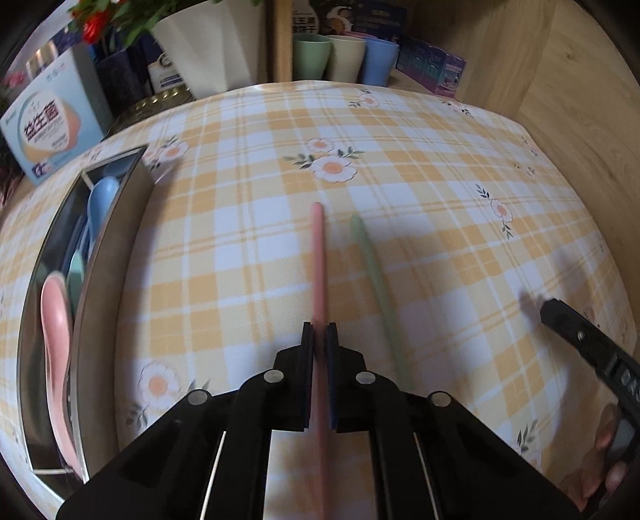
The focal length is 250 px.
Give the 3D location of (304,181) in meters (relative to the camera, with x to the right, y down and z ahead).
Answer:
(-0.011, -0.068, 0.189)

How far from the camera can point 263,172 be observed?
19.3 cm

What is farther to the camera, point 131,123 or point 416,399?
point 131,123

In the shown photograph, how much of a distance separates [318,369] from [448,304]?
0.302 feet

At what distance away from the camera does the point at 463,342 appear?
131 mm

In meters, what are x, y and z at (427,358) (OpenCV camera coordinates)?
(0.064, 0.054, 0.126)

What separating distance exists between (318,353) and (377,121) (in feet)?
0.86

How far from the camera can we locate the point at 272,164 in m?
0.20

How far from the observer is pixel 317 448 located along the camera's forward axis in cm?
10.0

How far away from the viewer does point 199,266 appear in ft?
0.48

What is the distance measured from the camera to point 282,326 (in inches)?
5.20

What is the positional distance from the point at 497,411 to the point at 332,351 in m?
0.13

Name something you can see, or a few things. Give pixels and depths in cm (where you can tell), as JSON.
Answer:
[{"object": "bench", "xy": [400, 168], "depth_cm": 20.7}, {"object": "metal utensil tray", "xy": [115, 247], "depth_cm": 12.6}, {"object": "pink spoon", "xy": [53, 320]}, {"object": "blue spoon", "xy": [102, 195]}, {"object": "pink chopstick", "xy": [317, 256], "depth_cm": 15.5}, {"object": "green chopstick", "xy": [376, 288], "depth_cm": 14.6}]

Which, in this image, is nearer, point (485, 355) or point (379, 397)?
point (379, 397)

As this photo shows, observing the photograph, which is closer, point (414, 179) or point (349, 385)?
point (349, 385)

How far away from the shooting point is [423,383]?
119mm

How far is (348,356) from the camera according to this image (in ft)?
0.30

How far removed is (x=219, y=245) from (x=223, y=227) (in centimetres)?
1.5
